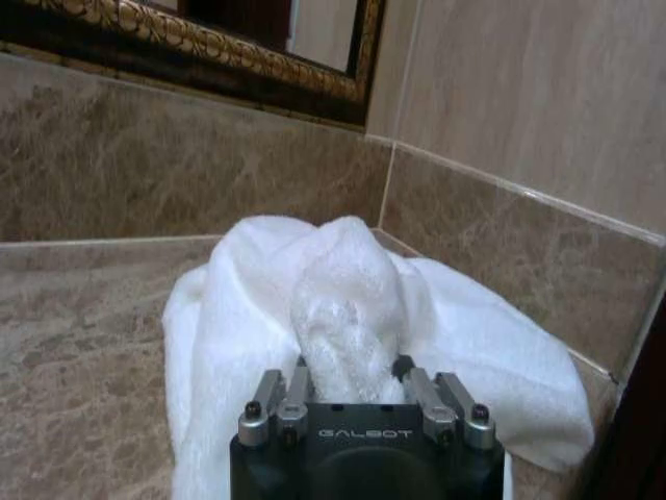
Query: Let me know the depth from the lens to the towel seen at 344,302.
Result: The towel seen at 344,302 sits about 179 millimetres away.
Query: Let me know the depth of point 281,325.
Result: Point 281,325 sits about 184 millimetres away.
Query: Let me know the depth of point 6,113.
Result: Point 6,113 sits about 257 millimetres away.
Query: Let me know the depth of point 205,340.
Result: Point 205,340 sits about 184 millimetres away.
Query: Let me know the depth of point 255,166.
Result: Point 255,166 sits about 402 millimetres away.
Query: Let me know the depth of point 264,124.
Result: Point 264,124 sits about 397 millimetres away.
